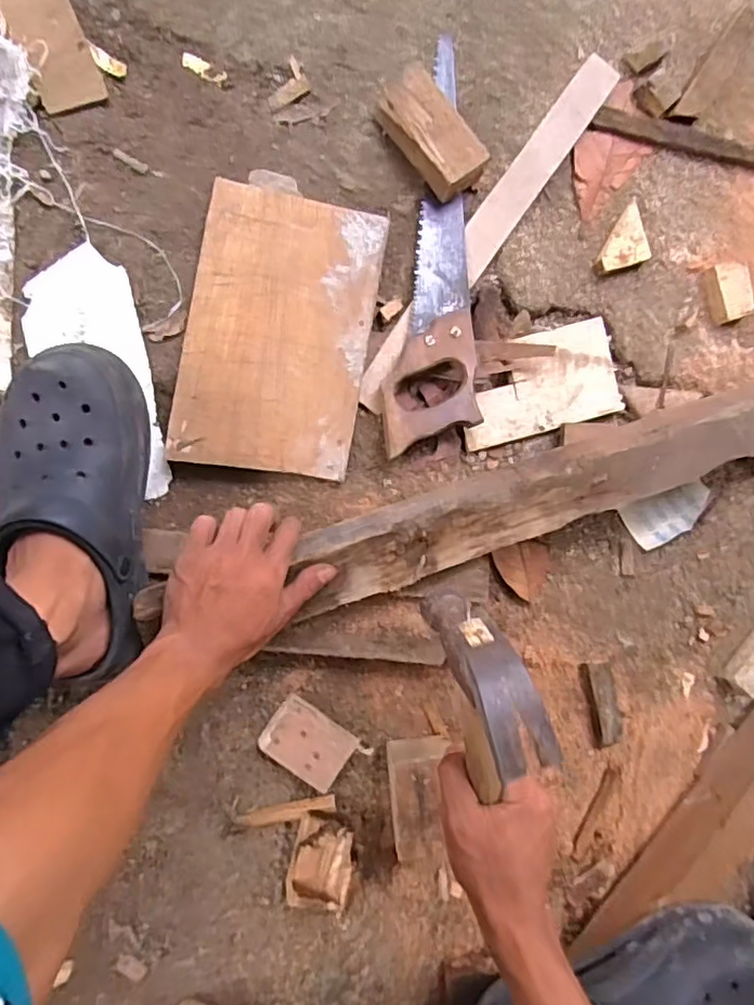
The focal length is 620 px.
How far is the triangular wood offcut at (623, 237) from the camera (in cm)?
65.1
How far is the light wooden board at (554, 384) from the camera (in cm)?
64.8
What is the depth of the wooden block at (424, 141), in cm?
60.6
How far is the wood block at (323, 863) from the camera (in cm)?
58.4
